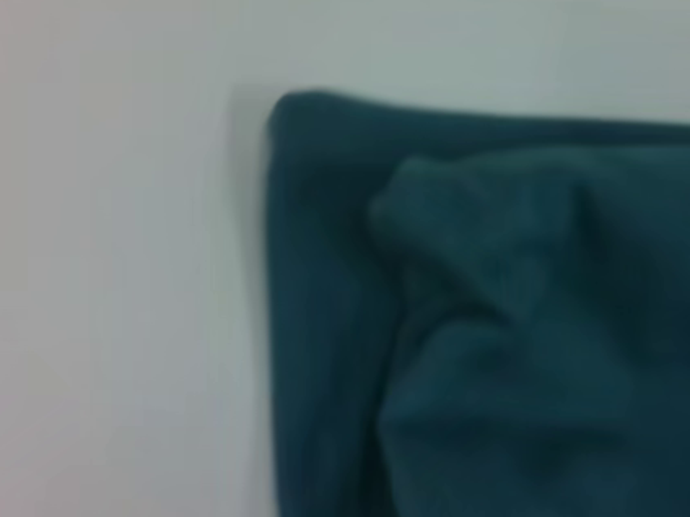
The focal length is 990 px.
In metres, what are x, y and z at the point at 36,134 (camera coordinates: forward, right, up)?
(0.253, -0.077, 0.031)

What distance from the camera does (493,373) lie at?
24.3cm

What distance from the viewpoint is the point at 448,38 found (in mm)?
297

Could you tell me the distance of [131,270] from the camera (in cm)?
24.1

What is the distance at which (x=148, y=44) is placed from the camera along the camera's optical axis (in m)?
0.274

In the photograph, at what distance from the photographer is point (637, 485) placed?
0.789 feet

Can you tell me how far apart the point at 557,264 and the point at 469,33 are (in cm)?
8.4

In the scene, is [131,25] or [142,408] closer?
[142,408]

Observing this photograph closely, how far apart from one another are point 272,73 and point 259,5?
2.5cm

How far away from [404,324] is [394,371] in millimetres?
14

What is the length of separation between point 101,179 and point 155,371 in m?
0.053

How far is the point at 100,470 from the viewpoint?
21.8 centimetres

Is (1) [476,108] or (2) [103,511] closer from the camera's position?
(2) [103,511]

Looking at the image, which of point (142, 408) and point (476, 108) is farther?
point (476, 108)

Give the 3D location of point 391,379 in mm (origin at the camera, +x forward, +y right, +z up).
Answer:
(239, 11, -29)

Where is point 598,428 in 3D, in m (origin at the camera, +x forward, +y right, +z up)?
(0.243, 0.063, -0.042)

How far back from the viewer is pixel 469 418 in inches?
9.33

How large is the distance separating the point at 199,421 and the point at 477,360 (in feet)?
0.226

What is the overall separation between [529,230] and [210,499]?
0.345 ft

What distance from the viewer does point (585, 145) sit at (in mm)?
281

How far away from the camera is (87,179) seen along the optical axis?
0.250m
